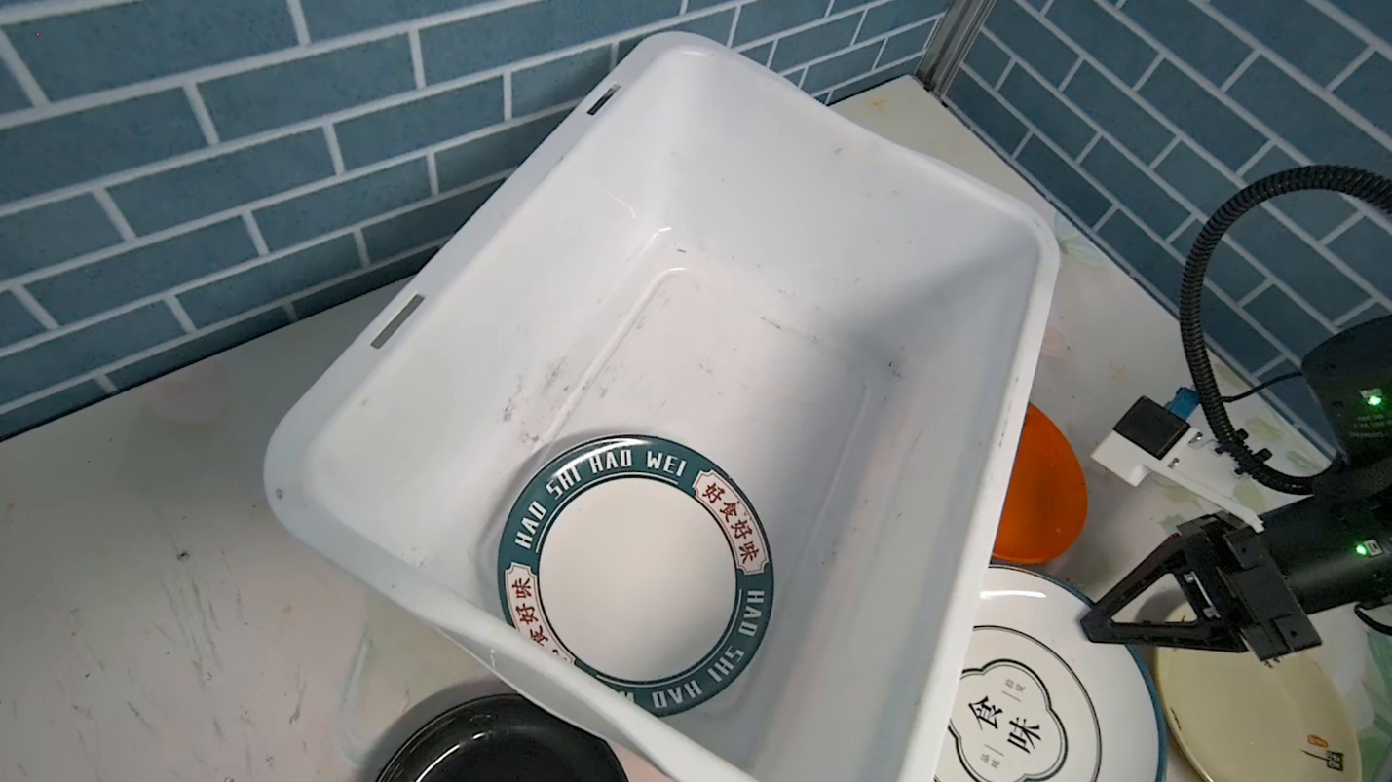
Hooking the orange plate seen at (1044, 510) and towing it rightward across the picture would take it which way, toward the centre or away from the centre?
Away from the centre.
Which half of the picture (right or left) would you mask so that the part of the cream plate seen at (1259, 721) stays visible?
Left.
